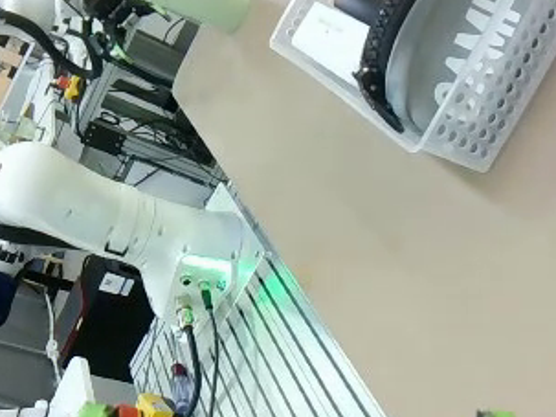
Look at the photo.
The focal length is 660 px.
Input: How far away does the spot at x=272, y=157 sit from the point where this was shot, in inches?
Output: 29 inches.
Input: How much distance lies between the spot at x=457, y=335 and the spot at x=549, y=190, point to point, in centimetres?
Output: 12 centimetres.
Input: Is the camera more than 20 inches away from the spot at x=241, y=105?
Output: Yes.
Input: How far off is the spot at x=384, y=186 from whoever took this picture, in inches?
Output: 22 inches.
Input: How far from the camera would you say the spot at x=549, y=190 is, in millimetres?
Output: 412 millimetres.
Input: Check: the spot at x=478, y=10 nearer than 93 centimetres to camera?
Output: Yes.
